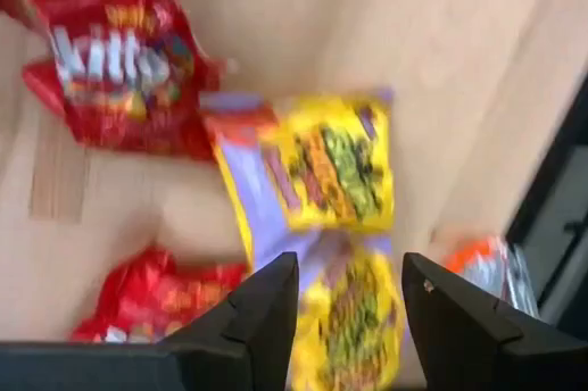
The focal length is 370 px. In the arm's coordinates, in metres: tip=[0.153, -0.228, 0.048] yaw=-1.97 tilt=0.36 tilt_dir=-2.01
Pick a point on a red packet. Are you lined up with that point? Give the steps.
Red packet: pixel (152, 297)
Spot straight below the gripper: (323, 236)
Error right in the image ≈ -0.062 m
Error up in the image ≈ -0.025 m
Image right, in the arm's axes = (cos(yaw), sin(yaw)) = (cos(-1.97), sin(-1.97)) = (-0.389, -0.921)
Image up, in the arm's axes = (-sin(yaw), cos(yaw)) = (0.921, -0.389)
Move = error right × image right + error up × image up = -0.062 × (-0.389, -0.921) + (-0.025) × (0.921, -0.389) = (0.001, 0.067) m
New position = tip + move = (0.153, -0.228) + (0.001, 0.067) = (0.154, -0.161) m
Length of the move = √(0.001² + 0.067²) = 0.067 m
Lined up (within 0.02 m)? 0.067 ≥ 0.02, so no
